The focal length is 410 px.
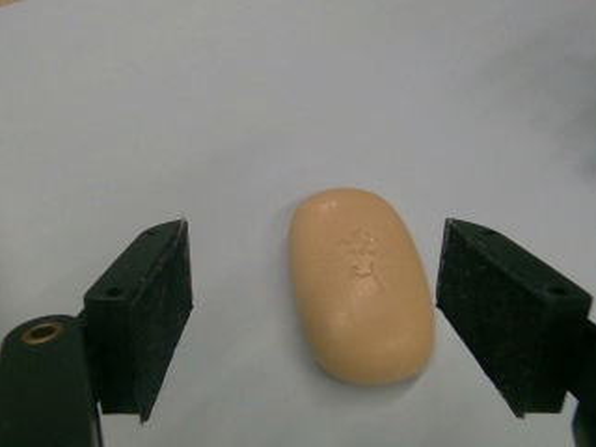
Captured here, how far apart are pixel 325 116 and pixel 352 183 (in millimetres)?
55

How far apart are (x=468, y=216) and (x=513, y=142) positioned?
0.071 metres

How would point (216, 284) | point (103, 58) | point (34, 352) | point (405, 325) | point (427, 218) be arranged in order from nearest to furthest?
point (34, 352) → point (405, 325) → point (216, 284) → point (427, 218) → point (103, 58)

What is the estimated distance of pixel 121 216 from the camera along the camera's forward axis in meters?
0.202

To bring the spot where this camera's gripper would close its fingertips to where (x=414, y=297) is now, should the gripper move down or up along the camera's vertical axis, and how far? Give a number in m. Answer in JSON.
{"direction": "down", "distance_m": 0.022}

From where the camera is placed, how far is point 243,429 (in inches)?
6.06

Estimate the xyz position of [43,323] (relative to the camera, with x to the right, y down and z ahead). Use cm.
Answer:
(-4.3, 1.7, 6.5)

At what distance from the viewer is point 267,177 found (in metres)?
0.224

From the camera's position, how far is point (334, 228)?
7.16 inches

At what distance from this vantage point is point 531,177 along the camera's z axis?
240 millimetres

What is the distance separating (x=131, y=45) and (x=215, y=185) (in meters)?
0.145

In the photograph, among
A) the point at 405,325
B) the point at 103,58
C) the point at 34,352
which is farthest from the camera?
the point at 103,58

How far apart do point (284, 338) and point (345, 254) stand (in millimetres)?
45

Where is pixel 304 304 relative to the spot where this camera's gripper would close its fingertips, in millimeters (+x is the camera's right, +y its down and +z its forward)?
(0, 26, 53)

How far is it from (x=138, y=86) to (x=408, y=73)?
0.184m

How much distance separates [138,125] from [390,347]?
188 millimetres

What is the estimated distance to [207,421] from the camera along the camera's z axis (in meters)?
0.154

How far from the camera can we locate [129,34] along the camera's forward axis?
0.950 feet

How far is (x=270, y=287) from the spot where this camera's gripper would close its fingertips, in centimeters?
7.9

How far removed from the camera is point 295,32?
30.5 centimetres

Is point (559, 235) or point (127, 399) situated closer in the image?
point (127, 399)

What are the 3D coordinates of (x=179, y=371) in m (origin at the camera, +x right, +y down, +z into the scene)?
(-0.049, 0.061, 0.163)

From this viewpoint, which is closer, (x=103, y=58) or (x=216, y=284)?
(x=216, y=284)

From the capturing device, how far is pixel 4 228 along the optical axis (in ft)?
0.631

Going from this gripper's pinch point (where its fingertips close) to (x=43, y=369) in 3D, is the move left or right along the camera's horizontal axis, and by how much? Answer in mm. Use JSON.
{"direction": "left", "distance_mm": 39}

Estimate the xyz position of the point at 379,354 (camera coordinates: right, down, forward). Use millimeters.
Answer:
(30, 49, 154)
